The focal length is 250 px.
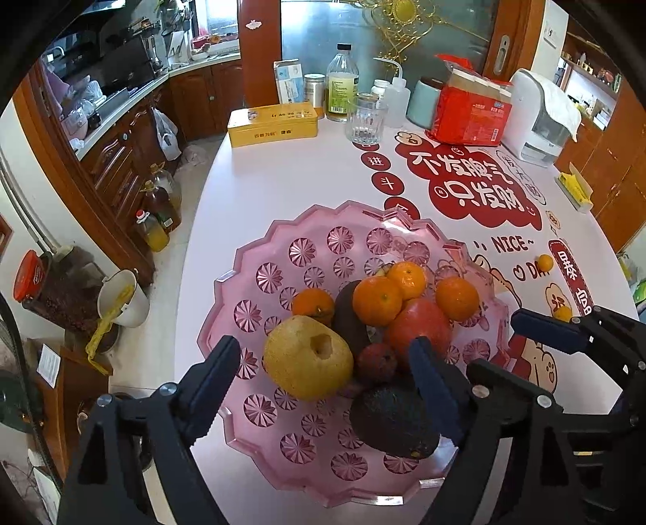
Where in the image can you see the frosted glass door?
(323, 36)

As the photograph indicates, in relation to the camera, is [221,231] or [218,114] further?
[218,114]

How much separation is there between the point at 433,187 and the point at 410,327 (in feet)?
0.999

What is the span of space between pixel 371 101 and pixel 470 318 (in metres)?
0.528

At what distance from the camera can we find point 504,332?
18.3 centimetres

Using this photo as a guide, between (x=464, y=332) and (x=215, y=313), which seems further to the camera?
(x=464, y=332)

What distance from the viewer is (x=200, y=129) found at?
5.364 ft

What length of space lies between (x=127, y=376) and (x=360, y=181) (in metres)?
1.234

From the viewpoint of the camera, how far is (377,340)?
216 mm

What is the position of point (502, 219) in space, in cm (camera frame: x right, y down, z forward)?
(33.7, -10.1, 36.4)

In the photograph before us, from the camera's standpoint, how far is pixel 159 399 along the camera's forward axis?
2.50 inches

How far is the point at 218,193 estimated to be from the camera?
0.364 meters

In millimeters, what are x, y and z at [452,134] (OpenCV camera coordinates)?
(310, -330, 462)

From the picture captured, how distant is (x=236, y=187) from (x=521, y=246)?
502mm

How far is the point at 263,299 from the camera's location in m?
0.229

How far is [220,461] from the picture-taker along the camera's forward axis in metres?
0.176

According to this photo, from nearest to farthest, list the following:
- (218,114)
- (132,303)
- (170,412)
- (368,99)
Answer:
(170,412) → (368,99) → (132,303) → (218,114)

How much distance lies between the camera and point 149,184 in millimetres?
1060

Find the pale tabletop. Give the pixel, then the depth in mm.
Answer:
(282,173), 390 mm
